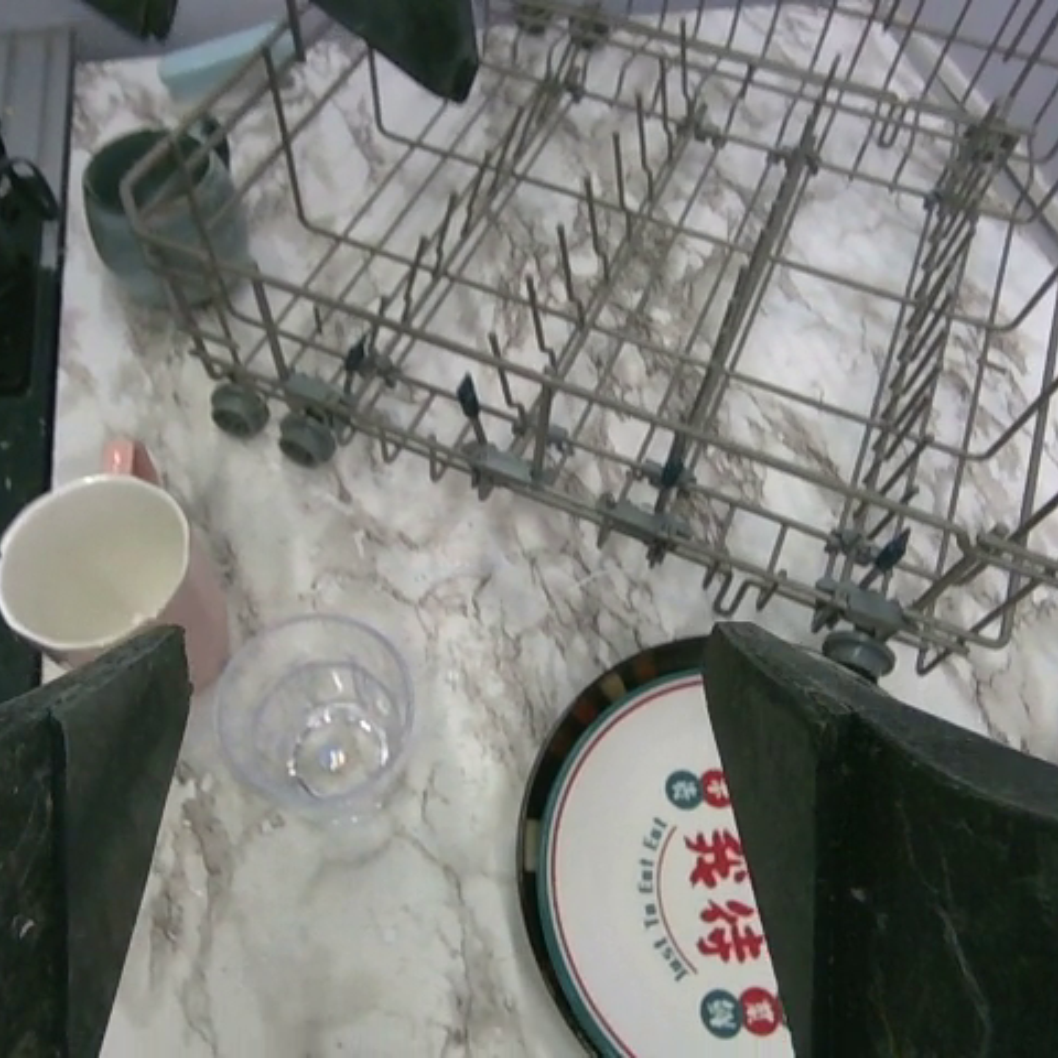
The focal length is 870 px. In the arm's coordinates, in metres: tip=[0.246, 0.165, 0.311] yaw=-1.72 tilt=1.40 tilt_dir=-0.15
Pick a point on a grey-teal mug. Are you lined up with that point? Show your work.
Grey-teal mug: at (170, 203)
Where the gripper would land if lowered vertically: (437, 885)
Gap right in the image ≈ -0.161 m
Gap up in the image ≈ 0.356 m
Image right, in the arm's axes = (cos(yaw), sin(yaw)) = (cos(-1.72), sin(-1.72)) = (-0.149, -0.989)
Image up, in the arm's axes = (-sin(yaw), cos(yaw)) = (0.989, -0.149)
Move = gap right · image right + gap up · image up = -0.161 · (-0.149, -0.989) + 0.356 · (0.989, -0.149) = (0.376, 0.106) m
Target = tip + move = (0.246, 0.165) + (0.376, 0.106) = (0.622, 0.271) m
Length of the move = √(0.376² + 0.106²) = 0.391 m
Lined up (within 0.02 m)? 0.391 ≥ 0.02, so no
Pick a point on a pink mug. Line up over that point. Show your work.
Pink mug: at (102, 560)
Where the gripper would land if lowered vertically: (437, 885)
Gap right in the image ≈ -0.162 m
Gap up in the image ≈ 0.135 m
Image right, in the arm's axes = (cos(yaw), sin(yaw)) = (cos(-1.72), sin(-1.72)) = (-0.149, -0.989)
Image up, in the arm's axes = (-sin(yaw), cos(yaw)) = (0.989, -0.149)
Move = gap right · image right + gap up · image up = -0.162 · (-0.149, -0.989) + 0.135 · (0.989, -0.149) = (0.158, 0.140) m
Target = tip + move = (0.246, 0.165) + (0.158, 0.140) = (0.404, 0.305) m
Length of the move = √(0.158² + 0.140²) = 0.211 m
Lined up before moving (within 0.02 m)? 0.211 ≥ 0.02, so no
